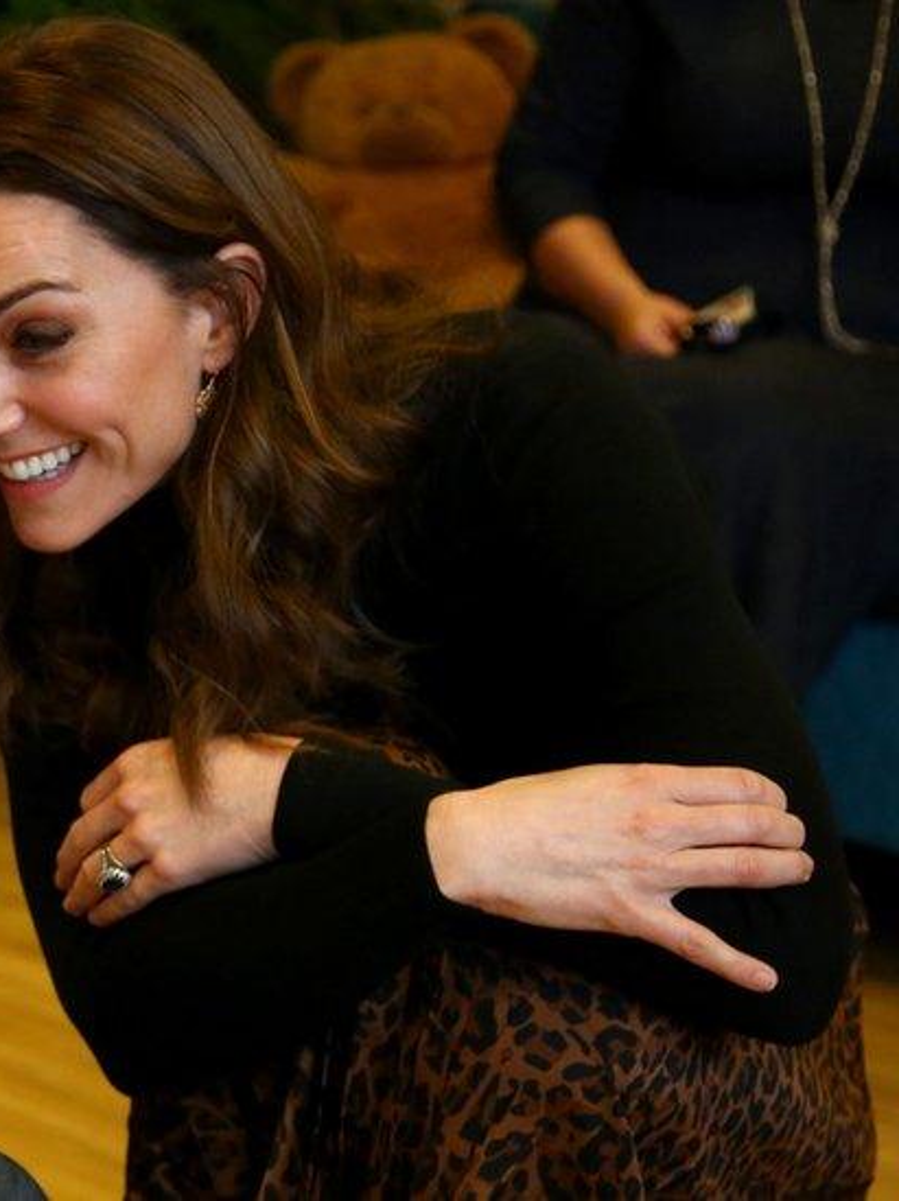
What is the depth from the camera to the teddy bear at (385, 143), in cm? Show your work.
Edge pixels: (465, 16), (463, 308)
Real size across the view ≈ 25.8 cm
Size in pixels = √((465 − 463)² + (308 − 16)²) = 292 px
Focal length ≈ 5220 px
Depth = focal length × real size ÷ size in pixels = 5220 × 25.8 ÷ 292 = 461.2 cm
